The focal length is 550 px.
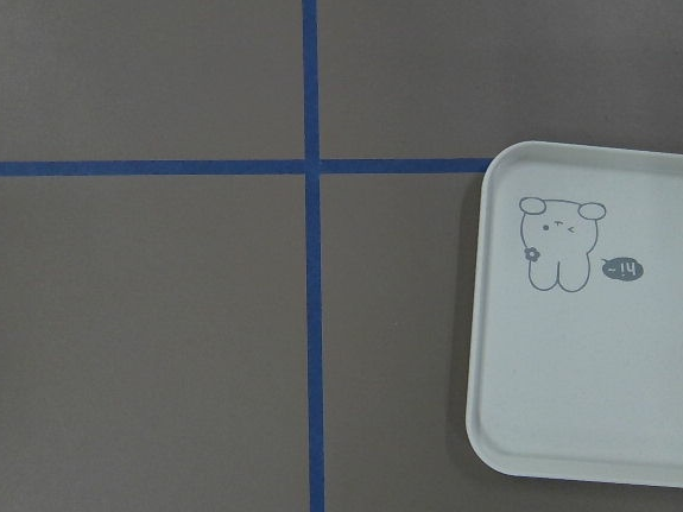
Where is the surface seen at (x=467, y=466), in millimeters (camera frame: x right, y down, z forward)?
(84, 141, 369)

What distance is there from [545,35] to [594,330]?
8.16 inches

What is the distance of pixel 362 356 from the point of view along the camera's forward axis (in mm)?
371

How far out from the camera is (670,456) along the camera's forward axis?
1.226ft

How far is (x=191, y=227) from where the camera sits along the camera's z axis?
0.372m

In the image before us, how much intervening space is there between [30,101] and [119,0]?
92 mm

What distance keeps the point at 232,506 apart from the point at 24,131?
0.289 m

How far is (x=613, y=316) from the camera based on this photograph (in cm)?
37.9

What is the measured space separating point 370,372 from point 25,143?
27.9 centimetres

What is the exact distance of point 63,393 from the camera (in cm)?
36.2

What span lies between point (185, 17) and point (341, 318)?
23.3 centimetres

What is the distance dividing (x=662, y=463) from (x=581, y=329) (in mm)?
105

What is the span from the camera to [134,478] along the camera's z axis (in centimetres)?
36.0

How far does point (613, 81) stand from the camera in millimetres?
391

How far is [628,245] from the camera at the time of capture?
0.382 meters

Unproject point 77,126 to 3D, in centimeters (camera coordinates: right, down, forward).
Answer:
(-17.9, -8.8, 37.3)

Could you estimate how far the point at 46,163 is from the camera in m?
0.370

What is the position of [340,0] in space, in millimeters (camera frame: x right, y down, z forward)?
(-1, -177, 386)
